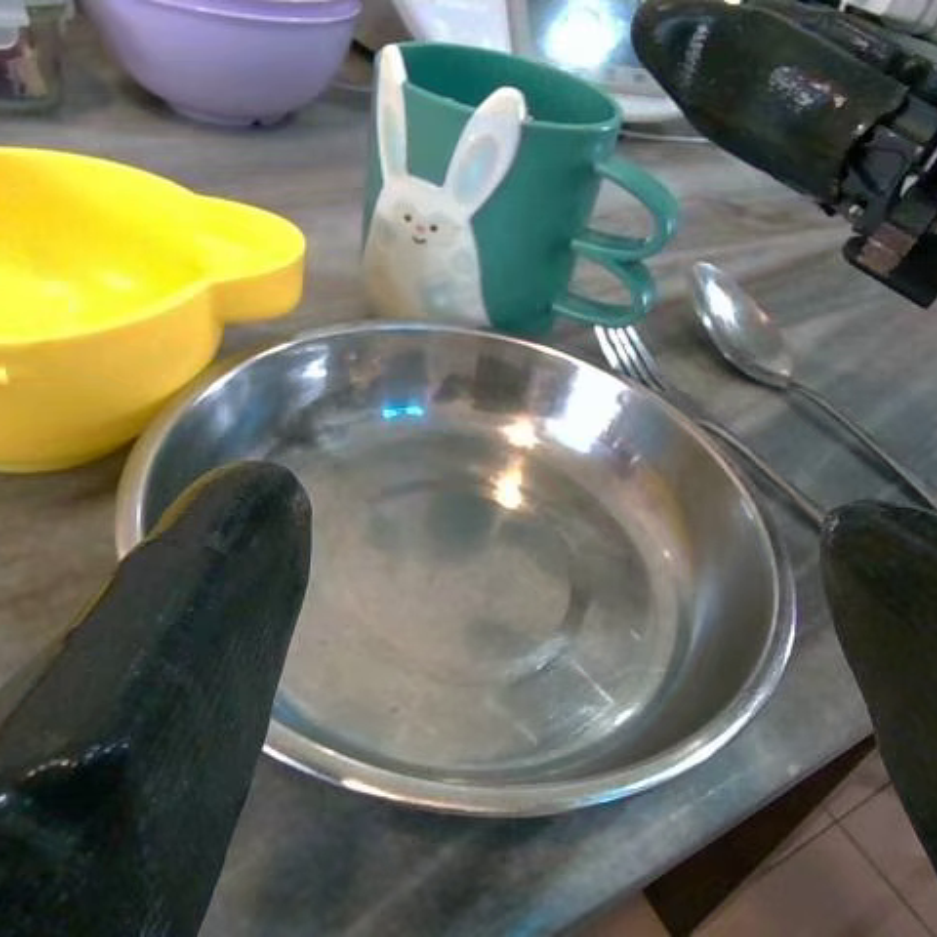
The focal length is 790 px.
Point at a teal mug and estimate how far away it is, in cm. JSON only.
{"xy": [494, 157], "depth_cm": 22.8}
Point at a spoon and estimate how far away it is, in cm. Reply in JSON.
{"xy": [742, 330], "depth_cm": 32.8}
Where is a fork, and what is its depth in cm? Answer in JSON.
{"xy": [625, 350], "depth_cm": 31.5}
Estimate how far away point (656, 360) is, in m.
0.322
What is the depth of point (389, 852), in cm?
15.4
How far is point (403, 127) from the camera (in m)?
0.240
